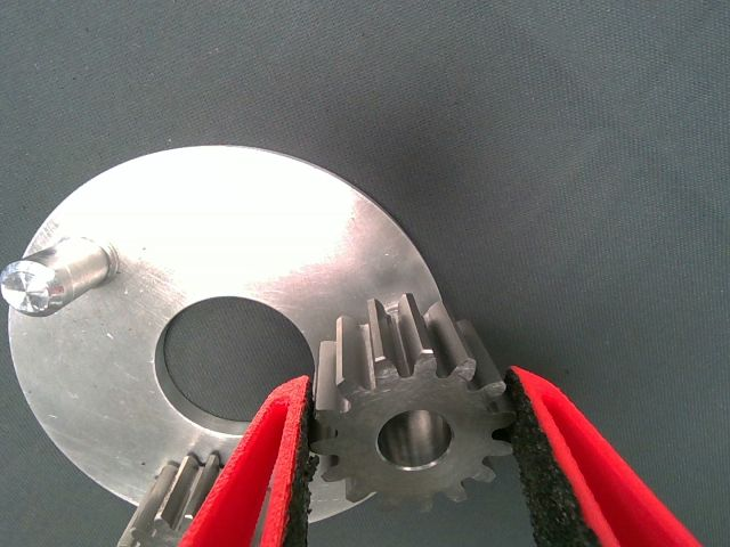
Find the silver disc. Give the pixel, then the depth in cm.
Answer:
[228, 262], 12.7 cm

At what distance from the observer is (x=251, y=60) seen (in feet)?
0.38

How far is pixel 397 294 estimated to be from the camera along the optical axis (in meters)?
0.13

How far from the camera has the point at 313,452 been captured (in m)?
0.09

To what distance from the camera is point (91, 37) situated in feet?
0.37

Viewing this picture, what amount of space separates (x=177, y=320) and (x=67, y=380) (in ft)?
0.13

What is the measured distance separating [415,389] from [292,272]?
6.0cm

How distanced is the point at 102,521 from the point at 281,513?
0.480 feet

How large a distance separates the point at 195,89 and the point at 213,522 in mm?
105

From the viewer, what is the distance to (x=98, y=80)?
115 millimetres

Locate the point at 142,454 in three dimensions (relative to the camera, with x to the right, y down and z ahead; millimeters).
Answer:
(-76, 58, 147)

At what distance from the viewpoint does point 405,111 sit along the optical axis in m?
0.12

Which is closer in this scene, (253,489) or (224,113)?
(253,489)

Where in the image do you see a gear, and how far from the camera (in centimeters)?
(411, 427), 9.4 centimeters

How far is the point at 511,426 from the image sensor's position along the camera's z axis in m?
0.09

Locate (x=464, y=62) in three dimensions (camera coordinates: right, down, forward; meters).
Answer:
(0.026, -0.059, 0.117)

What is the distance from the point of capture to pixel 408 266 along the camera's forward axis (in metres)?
0.13

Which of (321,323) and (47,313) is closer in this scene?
(47,313)

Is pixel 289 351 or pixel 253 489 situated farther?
pixel 289 351
